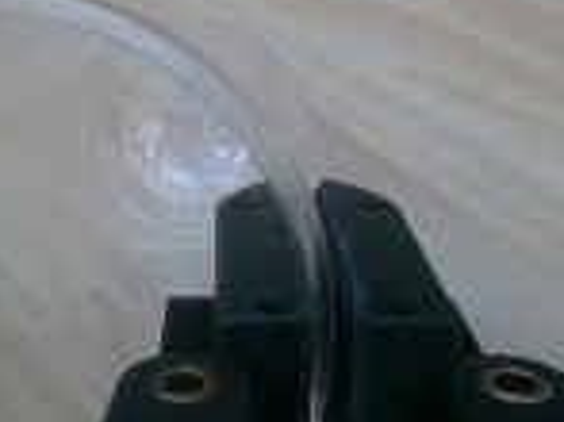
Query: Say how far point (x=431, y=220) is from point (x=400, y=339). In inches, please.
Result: The distance is about 5.6 inches.
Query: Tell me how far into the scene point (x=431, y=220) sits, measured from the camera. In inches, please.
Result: Its depth is about 8.5 inches.
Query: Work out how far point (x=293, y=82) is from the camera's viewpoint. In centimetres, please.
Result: Roughly 24.4 centimetres from the viewpoint.
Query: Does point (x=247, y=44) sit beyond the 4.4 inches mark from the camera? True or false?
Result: true
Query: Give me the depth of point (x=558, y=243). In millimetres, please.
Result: It's about 210 millimetres away.
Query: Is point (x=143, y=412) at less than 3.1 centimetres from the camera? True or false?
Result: false
